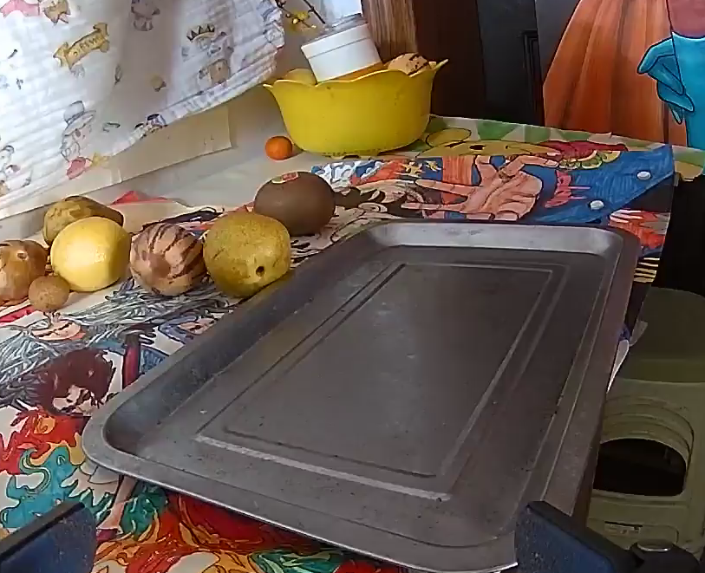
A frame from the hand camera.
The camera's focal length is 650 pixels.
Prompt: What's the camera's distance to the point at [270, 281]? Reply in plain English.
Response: The range from the camera to the point at [270, 281] is 0.400 m.

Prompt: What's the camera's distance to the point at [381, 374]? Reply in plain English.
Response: The range from the camera to the point at [381, 374] is 0.310 m.

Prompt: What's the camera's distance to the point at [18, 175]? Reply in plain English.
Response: The range from the camera to the point at [18, 175] is 0.523 m.

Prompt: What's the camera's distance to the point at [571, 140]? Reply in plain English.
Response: The range from the camera to the point at [571, 140] is 0.730 m.

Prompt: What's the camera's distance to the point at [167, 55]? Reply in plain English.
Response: The range from the camera to the point at [167, 55] is 0.663 m.

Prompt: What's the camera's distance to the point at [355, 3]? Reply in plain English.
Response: The range from the camera to the point at [355, 3] is 0.867 m.

